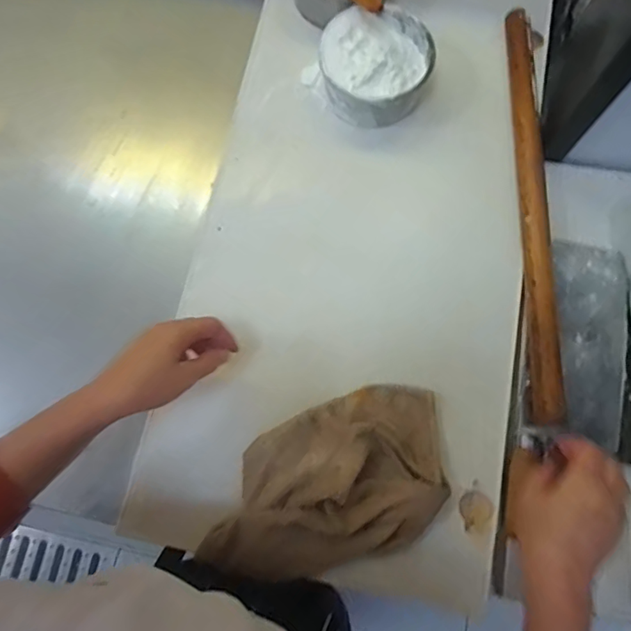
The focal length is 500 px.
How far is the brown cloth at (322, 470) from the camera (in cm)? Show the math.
Opposite edges: (193, 555), (444, 473)
True span ≈ 27.7 cm
Span in pixels = sqrt((444 - 193)^2 + (555 - 473)^2) = 264 px
Depth = focal length * true span / span in pixels = 500 * 27.7 / 264 = 52.5 cm
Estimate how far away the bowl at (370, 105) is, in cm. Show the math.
Opposite edges: (383, 9), (383, 126)
True span ≈ 14.5 cm
Span in pixels = 126 - 9 = 117 px
Depth = focal length * true span / span in pixels = 500 * 14.5 / 117 = 62.0 cm
